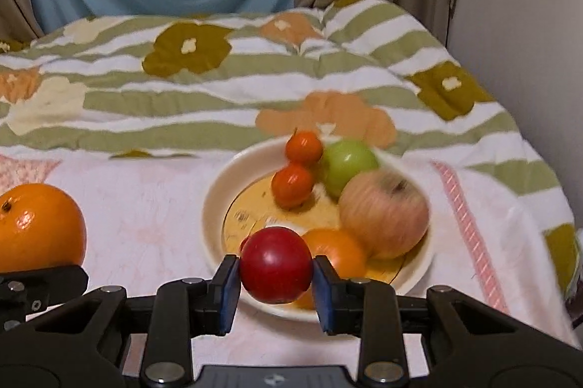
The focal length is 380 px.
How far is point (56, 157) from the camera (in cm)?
72.1
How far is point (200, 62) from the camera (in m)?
0.890
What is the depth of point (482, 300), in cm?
26.5
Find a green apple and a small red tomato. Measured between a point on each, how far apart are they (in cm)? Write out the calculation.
Green apple: at (346, 158), depth: about 32.2 cm
Small red tomato: at (277, 259), depth: about 13.4 cm
Offset across the image: about 7.8 cm
Depth offset = 32.2 - 13.4 = 18.8 cm
Distance = sqrt(offset across the image^2 + depth offset^2) = sqrt(7.8^2 + 18.8^2) = 20.4 cm
